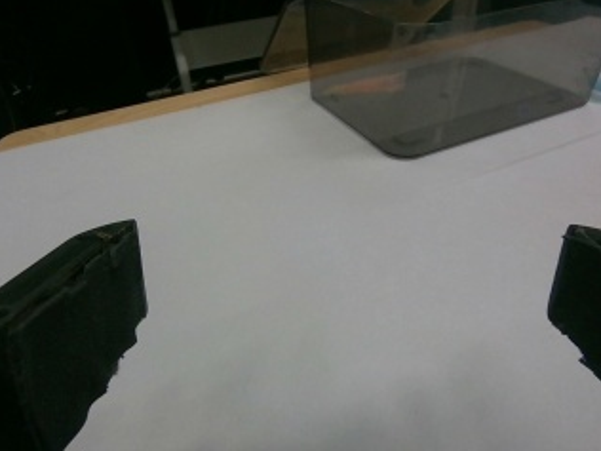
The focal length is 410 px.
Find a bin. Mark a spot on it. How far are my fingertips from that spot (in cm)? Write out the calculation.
Where the fingertips would meet: at (343, 250), depth ≈ 11.4 cm
Bin: at (465, 67), depth ≈ 29.0 cm
Forward = object depth - fingertip depth = 29.0 - 11.4 = 17.6 cm
Right of the fingertips ≈ 10.1 cm
Down from the fingertips ≈ -11.7 cm
Distance = √(forward² + right² + down²) = √(17.6² + 10.1² + (-11.7)²) = 23.4 cm
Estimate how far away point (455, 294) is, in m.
0.22
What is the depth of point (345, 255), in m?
0.24
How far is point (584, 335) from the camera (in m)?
0.08
